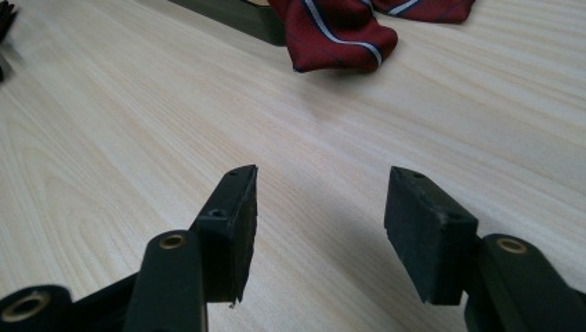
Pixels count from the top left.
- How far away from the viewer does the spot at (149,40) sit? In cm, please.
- Roughly 23.1 centimeters.
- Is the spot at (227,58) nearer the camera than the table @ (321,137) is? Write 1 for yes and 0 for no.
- 0
